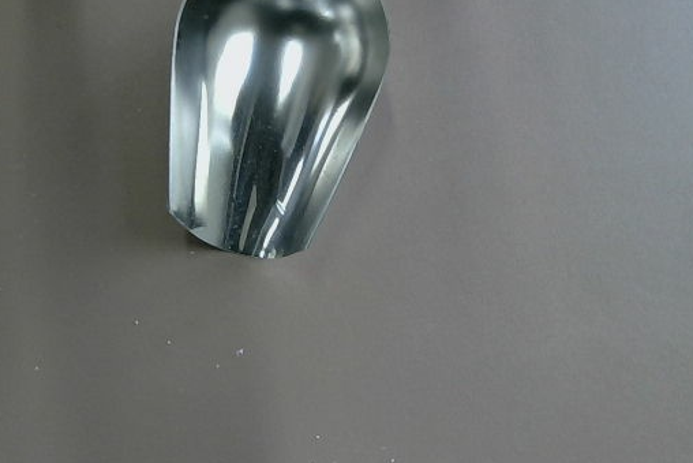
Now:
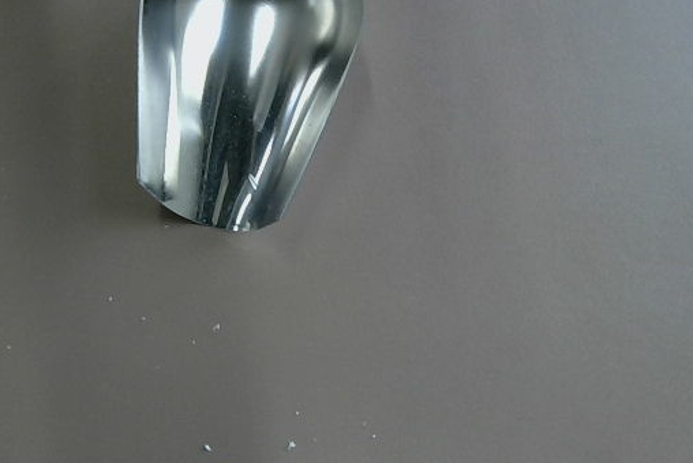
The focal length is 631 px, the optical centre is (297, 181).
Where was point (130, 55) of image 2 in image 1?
[162, 85]
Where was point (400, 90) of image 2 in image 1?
[421, 123]
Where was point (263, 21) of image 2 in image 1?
[291, 55]
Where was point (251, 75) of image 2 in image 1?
[278, 108]
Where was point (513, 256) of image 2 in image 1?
[531, 286]
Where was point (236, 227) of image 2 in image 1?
[262, 253]
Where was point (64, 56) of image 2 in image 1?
[96, 85]
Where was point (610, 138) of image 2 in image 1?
[626, 173]
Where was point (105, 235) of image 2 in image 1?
[133, 259]
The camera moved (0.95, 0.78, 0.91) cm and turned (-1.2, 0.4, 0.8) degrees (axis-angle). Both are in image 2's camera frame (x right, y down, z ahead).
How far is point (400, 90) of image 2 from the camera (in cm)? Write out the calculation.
In image 1: (421, 123)
Lens distortion: small
Corrected for the turn = (421, 123) rotated by (1.2, -0.4, -0.8) degrees = (416, 108)
Shift in y = 108 - 90 = 18 px
Pixels from centre = 108 - 181 = -73 px
Depth = (focal length · move down - pixels from centre · move ahead) / shift = (631 · 0.78 - (-73) · 0.91) / 18 = (492.18 - (-66.43)) / 18 = 558.61 / 18 = 31.0 cm
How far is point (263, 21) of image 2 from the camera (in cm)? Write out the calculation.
In image 1: (291, 55)
Lens distortion: small
Corrected for the turn = (291, 55) rotated by (1.2, -0.4, -0.8) degrees = (285, 41)
Shift in x = 285 - 263 = 22 px
Pixels from centre = 285 - 297 = -12 px
Depth = (focal length · move right - pixels from centre · move ahead) / shift = (631 · 0.95 - (-12) · 0.91) / 22 = (599.45 - (-10.92)) / 22 = 610.37 / 22 = 27.7 cm
